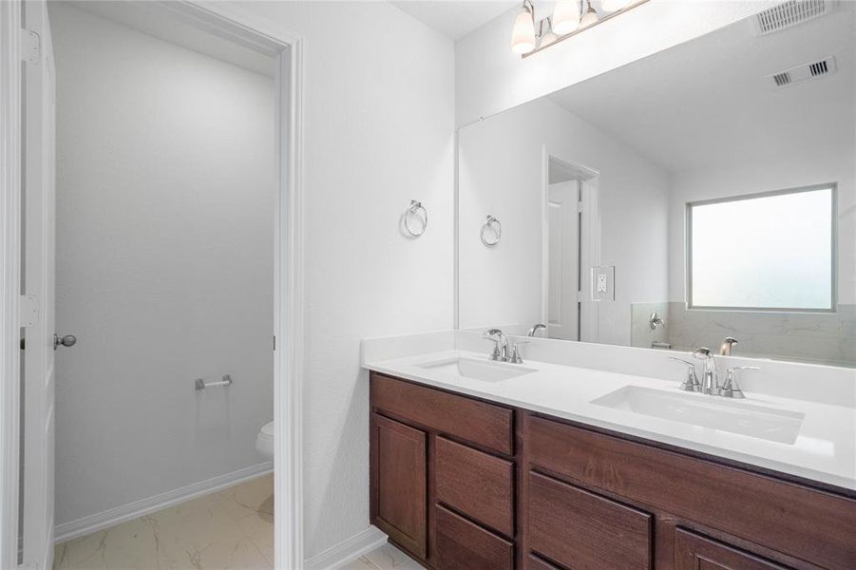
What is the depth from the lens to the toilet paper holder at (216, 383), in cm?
250.0
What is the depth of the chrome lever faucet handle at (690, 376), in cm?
141.2
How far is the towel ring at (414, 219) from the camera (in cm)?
212.7
